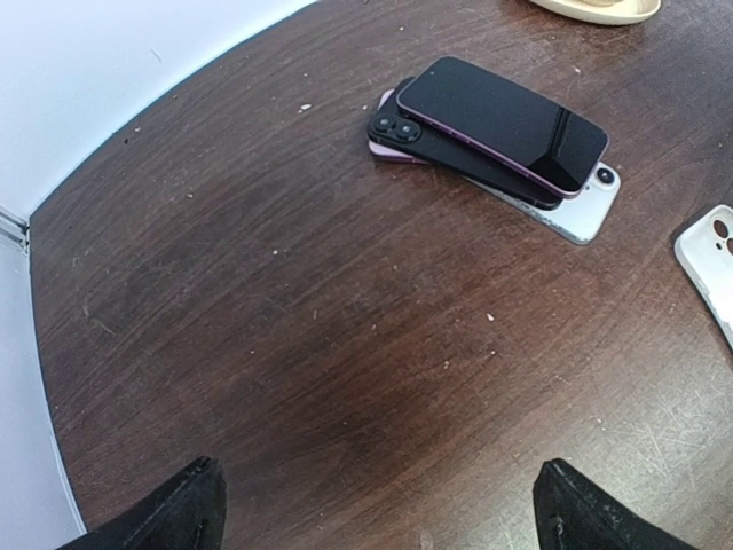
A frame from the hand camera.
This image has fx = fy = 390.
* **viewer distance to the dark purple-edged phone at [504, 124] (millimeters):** 238
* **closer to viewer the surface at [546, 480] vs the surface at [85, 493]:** surface at [546, 480]
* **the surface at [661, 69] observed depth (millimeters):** 272
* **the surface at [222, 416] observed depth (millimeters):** 234
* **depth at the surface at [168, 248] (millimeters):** 288
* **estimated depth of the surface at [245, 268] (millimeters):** 267
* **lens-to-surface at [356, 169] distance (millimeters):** 280
